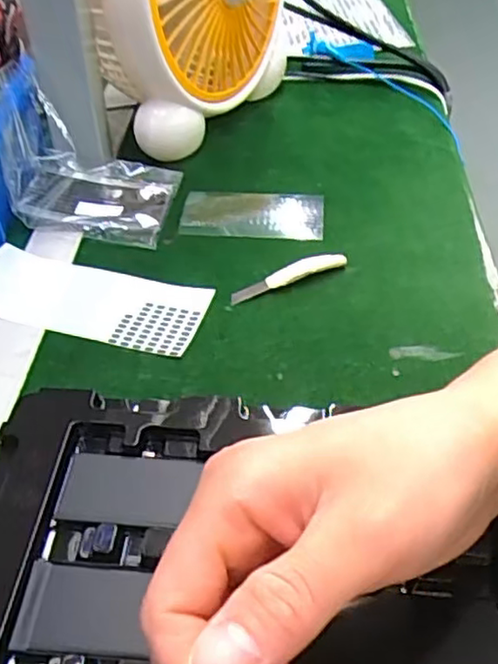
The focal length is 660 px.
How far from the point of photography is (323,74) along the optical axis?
690 mm

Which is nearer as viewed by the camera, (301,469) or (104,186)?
(301,469)

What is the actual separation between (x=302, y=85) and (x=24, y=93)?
0.297m

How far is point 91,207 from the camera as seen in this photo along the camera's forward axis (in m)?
0.504

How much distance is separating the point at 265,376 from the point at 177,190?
203 millimetres

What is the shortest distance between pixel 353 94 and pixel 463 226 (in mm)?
232

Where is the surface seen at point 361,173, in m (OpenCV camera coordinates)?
(0.093, -0.131, 0.556)

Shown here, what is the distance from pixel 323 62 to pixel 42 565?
1.907ft

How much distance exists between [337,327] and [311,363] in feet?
0.116

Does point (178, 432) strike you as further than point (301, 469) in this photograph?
Yes

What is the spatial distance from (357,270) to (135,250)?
0.160m

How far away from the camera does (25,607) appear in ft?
0.847

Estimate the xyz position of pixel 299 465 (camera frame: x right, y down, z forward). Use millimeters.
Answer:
(14, 37, 185)

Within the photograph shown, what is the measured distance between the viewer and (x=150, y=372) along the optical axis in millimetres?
396

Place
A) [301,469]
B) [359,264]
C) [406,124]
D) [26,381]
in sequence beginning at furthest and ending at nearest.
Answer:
1. [406,124]
2. [359,264]
3. [26,381]
4. [301,469]

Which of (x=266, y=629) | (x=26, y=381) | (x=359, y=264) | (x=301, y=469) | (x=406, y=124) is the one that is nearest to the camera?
(x=266, y=629)

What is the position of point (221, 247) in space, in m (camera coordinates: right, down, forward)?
(-0.020, -0.062, 0.486)

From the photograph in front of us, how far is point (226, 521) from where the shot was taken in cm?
17.9

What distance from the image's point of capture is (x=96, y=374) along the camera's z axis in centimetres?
39.2

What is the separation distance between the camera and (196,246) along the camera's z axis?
1.598 ft

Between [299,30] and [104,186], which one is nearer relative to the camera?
[104,186]

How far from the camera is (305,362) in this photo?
40.3 cm

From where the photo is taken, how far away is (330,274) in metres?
0.460
